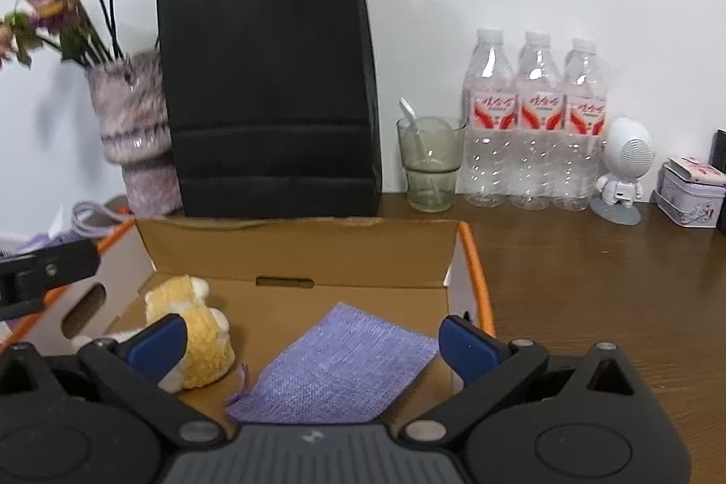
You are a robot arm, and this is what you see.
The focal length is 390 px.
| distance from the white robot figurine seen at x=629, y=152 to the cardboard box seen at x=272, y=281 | 18.2 in |
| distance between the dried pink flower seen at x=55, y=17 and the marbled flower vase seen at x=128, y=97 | 6.1 in |
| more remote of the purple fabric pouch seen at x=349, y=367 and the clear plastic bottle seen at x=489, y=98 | the clear plastic bottle |
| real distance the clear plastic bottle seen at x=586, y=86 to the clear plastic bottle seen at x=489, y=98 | 5.3 in |
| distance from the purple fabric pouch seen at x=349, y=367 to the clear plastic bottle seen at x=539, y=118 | 14.1 in |
